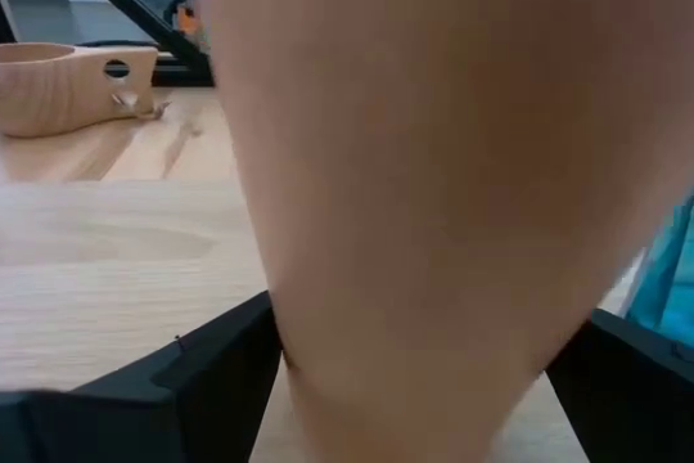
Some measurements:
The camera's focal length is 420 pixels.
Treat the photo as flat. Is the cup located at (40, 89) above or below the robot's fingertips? above
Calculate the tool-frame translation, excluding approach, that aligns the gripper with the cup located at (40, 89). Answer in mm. 285 left, 48 up
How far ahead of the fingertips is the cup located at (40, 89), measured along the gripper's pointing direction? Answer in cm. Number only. 27.0
